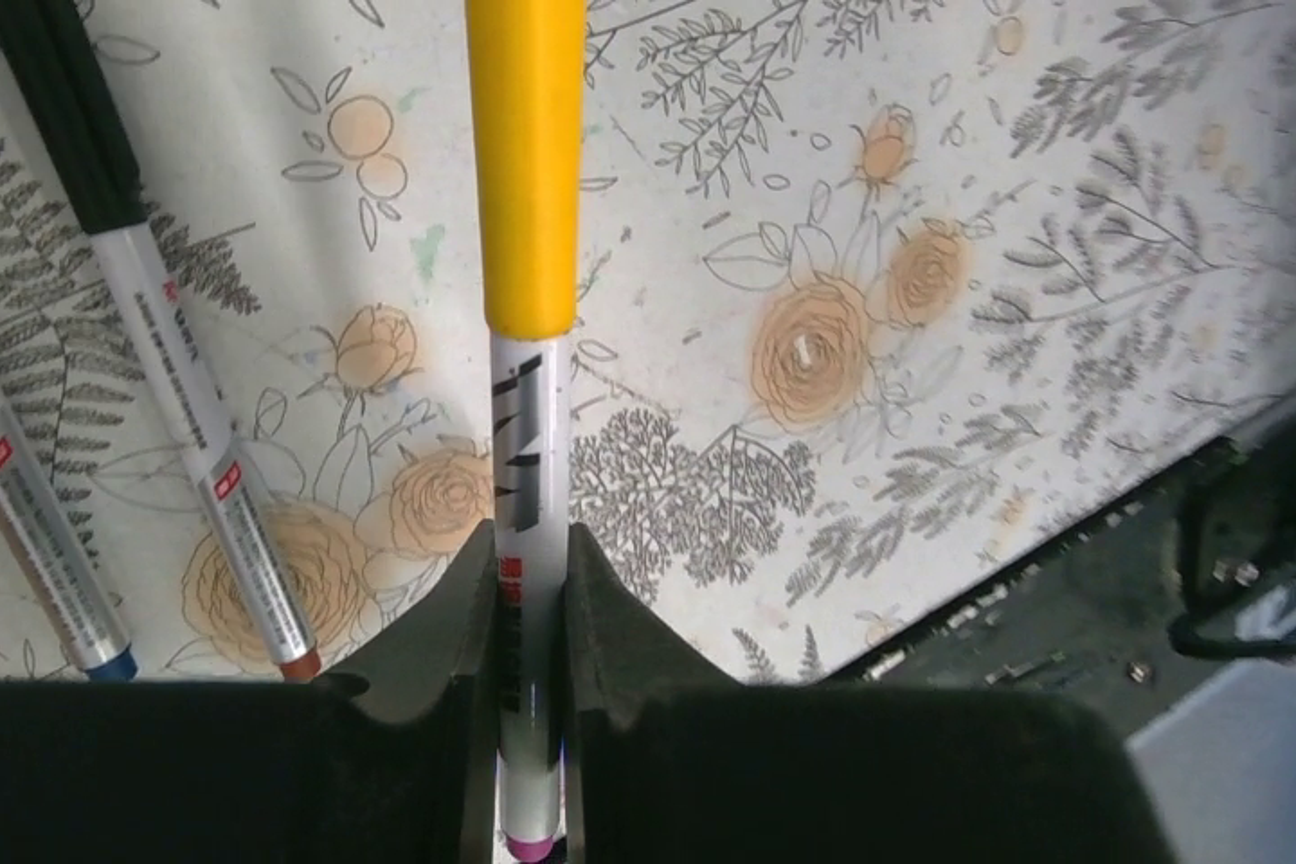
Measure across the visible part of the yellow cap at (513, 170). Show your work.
True size ≈ 1.0 cm
Edges: (477, 170), (578, 170)
Size in pixels = 578 - 477 = 101 px
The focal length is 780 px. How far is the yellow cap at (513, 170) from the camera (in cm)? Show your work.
Distance from the camera = focal length · true size / size in pixels = 780 · 1.0 / 101 = 7.7 cm
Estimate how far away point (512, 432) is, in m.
0.095
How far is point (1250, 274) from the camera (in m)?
0.272
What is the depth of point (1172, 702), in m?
0.332
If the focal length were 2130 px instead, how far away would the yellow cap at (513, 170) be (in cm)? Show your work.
Distance from the camera = focal length · true size / size in pixels = 2130 · 1.0 / 101 = 21.1 cm
